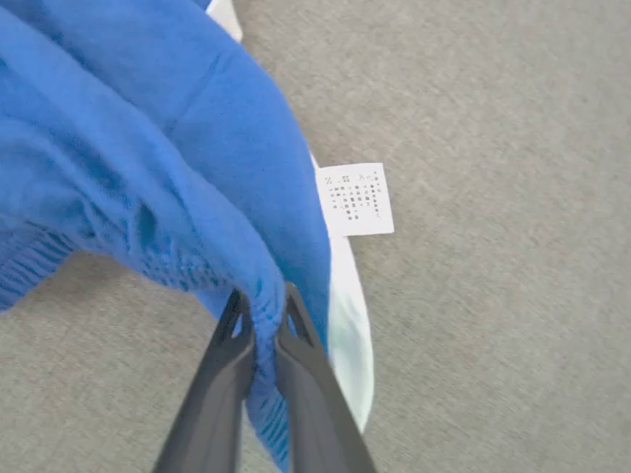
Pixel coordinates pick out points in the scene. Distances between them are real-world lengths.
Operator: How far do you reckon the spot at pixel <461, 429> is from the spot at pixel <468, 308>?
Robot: It comes to 5.7 centimeters.
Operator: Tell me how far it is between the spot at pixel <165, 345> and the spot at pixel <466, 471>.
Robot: About 15.2 centimeters apart.
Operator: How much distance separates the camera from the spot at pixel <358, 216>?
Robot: 16.1 centimeters from the camera.
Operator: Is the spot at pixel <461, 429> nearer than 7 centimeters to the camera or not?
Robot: No
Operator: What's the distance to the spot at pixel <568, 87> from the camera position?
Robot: Depth: 20.5 centimeters.
